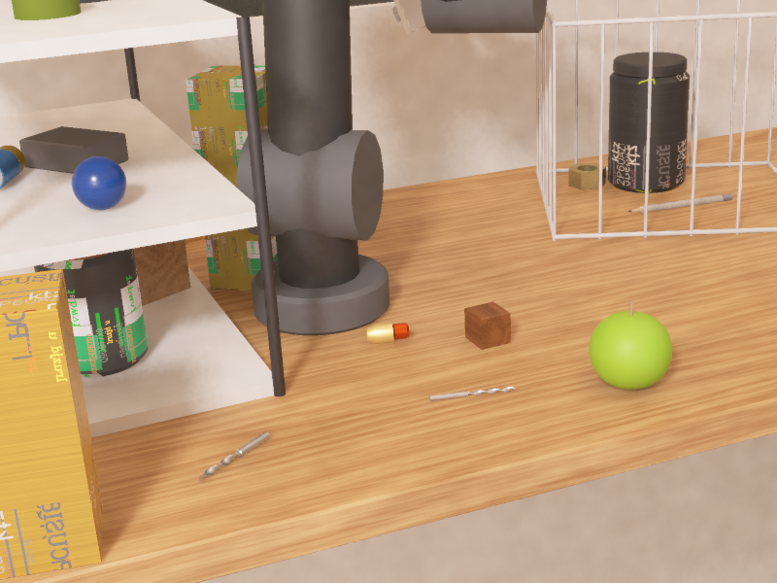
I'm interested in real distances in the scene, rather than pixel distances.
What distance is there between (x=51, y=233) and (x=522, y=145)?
0.87 m

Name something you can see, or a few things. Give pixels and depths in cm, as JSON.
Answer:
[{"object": "jar", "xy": [634, 121], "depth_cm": 129.0}]

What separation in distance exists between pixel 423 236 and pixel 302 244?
260 millimetres

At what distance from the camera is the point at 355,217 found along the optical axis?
3.158ft

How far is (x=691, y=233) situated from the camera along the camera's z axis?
1.18 m

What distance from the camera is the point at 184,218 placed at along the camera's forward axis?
32.69 inches

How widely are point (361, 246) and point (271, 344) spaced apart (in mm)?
347

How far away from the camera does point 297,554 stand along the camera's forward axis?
2.425 feet

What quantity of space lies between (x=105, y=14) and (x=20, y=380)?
31.9 cm

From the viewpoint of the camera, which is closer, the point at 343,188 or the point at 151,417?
the point at 151,417

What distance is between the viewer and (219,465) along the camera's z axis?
0.79 meters

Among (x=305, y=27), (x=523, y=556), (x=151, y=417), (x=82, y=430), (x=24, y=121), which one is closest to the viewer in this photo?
(x=82, y=430)

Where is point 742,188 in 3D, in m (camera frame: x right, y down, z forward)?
(0.405, -0.117, 1.317)

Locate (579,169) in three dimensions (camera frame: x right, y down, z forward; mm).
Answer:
(227, -145, 1367)

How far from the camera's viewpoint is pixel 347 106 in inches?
38.27

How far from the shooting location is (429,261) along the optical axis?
1.15 metres

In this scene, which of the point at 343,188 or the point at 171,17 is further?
the point at 343,188

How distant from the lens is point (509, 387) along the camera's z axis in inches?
34.44
